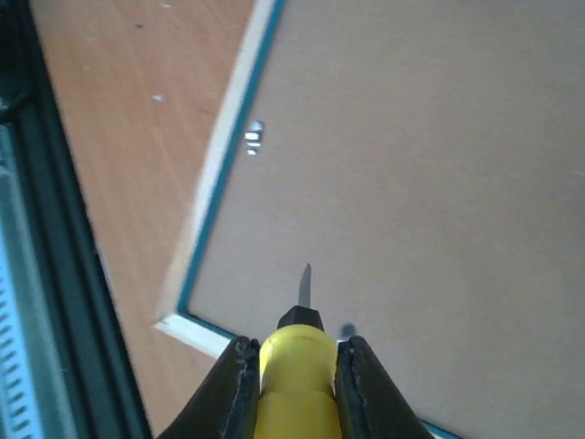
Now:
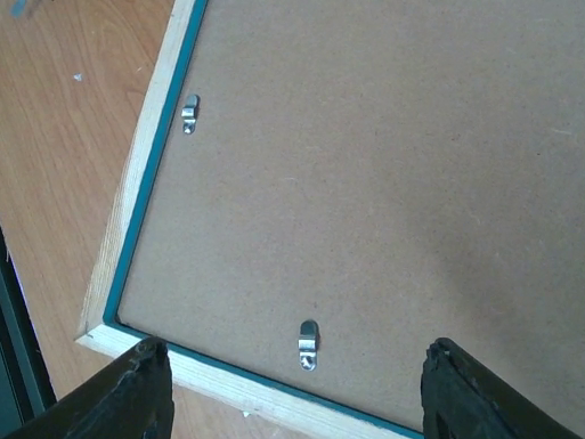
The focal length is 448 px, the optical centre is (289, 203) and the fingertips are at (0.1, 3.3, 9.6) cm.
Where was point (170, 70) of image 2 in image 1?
[238, 97]
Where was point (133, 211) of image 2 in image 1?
[204, 220]
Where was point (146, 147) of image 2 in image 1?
[215, 165]
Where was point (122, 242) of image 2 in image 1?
[194, 246]
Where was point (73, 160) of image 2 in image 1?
[153, 170]
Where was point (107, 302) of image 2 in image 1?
[180, 296]
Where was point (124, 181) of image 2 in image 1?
[197, 193]
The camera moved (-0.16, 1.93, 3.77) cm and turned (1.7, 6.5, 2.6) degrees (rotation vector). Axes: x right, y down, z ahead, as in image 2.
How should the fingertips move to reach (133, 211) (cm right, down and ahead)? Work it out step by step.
In image 1: (204, 220)
Lens distortion: small
Without the rotation = (204, 220) rotated by (-1.7, -6.5, -2.6) degrees = (151, 239)
Shift in y = 239 - 211 = 28 px
Pixels from centre = 239 - 203 = 36 px
Depth = (focal length · move down - pixels from centre · move ahead) / shift = (448 · 1.93 - 36 · 3.77) / 28 = (864.64 - 135.72) / 28 = 728.92 / 28 = 26.0 cm
Right of the camera = (x - centre x) · depth / focal length = (133 - 289) · 26.0 / 448 = -9.1 cm
Down from the camera = (y - centre y) · depth / focal length = (211 - 203) · 26.0 / 448 = 0.5 cm
Offset = (right, down, depth) - fingertips = (-9.1, 0.5, 26.0) - (0.1, 3.3, 9.6) = (-9.2, -2.8, 16.4) cm
Between the fingers? no
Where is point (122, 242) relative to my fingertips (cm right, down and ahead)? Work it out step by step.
In image 1: (194, 246)
Lens distortion: small
Without the rotation = (194, 246) rotated by (-1.7, -6.5, -2.6) degrees = (141, 267)
Shift in y = 267 - 242 = 25 px
Pixels from centre = 267 - 203 = 64 px
Depth = (focal length · move down - pixels from centre · move ahead) / shift = (448 · 1.93 - 64 · 3.77) / 25 = (864.64 - 241.28) / 25 = 623.36 / 25 = 24.9 cm
Right of the camera = (x - centre x) · depth / focal length = (122 - 289) · 24.9 / 448 = -9.3 cm
Down from the camera = (y - centre y) · depth / focal length = (242 - 203) · 24.9 / 448 = 2.2 cm
Offset = (right, down, depth) - fingertips = (-9.3, 2.2, 24.9) - (0.1, 3.3, 9.6) = (-9.4, -1.1, 15.3) cm
Between the fingers? no
